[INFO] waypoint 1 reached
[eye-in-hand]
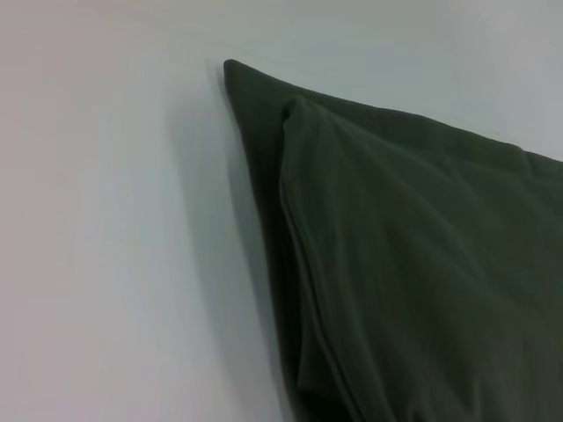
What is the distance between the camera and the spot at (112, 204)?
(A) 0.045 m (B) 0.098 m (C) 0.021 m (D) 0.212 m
(D) 0.212 m

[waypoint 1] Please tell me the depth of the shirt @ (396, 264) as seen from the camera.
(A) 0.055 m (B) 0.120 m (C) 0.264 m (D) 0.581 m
(C) 0.264 m

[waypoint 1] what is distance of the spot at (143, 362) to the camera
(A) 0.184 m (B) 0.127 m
(A) 0.184 m

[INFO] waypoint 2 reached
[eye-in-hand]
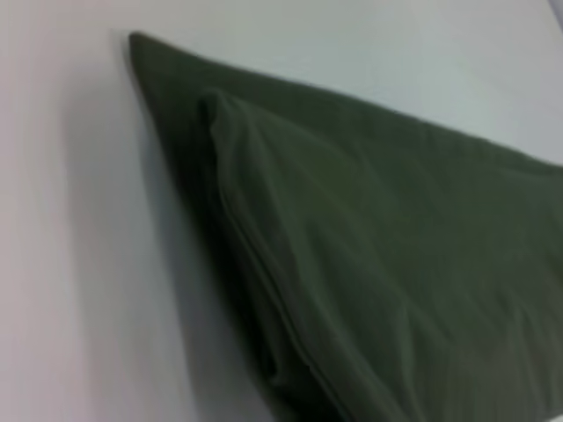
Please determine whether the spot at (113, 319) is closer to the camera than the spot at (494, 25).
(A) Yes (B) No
(A) Yes

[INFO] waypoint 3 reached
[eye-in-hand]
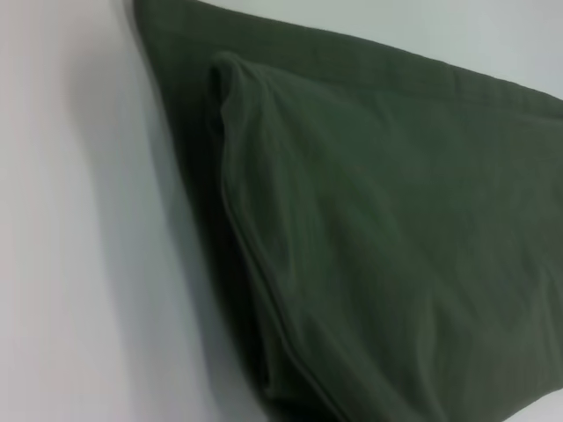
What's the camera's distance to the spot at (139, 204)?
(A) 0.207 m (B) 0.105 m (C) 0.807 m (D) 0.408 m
(A) 0.207 m

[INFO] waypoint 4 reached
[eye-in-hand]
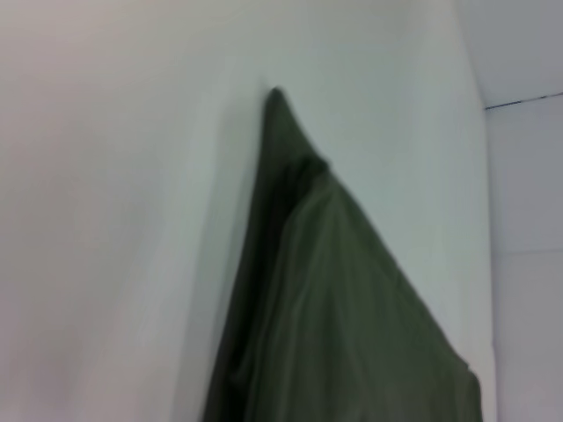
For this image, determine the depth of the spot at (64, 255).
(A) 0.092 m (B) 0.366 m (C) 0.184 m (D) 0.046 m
(C) 0.184 m

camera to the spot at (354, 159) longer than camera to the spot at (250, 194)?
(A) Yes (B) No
(A) Yes

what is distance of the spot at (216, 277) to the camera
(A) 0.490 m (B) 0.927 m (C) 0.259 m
(C) 0.259 m

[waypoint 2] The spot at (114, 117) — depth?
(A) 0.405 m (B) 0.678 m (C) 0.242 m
(C) 0.242 m

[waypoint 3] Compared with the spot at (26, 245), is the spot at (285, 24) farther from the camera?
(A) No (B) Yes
(B) Yes

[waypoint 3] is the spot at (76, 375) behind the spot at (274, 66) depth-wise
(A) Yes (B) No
(B) No

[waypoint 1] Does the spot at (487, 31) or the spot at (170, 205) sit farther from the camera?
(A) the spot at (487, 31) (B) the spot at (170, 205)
(A) the spot at (487, 31)

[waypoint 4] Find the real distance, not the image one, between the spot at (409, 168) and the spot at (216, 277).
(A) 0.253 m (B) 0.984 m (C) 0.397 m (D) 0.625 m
(C) 0.397 m

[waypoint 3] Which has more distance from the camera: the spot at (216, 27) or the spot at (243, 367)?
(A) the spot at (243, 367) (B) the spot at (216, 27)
(B) the spot at (216, 27)

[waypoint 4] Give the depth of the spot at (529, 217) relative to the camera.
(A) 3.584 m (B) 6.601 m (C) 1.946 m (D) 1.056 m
(D) 1.056 m

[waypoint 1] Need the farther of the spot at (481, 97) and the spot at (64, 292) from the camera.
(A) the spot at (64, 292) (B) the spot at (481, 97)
(B) the spot at (481, 97)

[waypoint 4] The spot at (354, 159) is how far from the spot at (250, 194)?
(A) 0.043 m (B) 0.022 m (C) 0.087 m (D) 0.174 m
(D) 0.174 m

